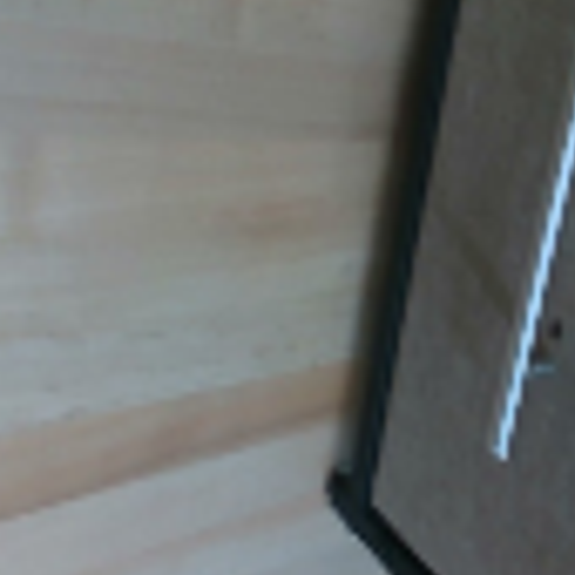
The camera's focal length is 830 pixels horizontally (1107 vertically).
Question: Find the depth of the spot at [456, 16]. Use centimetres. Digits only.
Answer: 48.2

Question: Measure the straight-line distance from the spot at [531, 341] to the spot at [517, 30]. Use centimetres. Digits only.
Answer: 12.4

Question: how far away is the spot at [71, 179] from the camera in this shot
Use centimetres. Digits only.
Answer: 39.3

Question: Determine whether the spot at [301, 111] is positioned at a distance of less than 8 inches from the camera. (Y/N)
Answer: N.

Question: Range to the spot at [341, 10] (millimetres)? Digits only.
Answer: 469

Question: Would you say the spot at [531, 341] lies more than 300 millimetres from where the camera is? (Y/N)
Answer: Y.

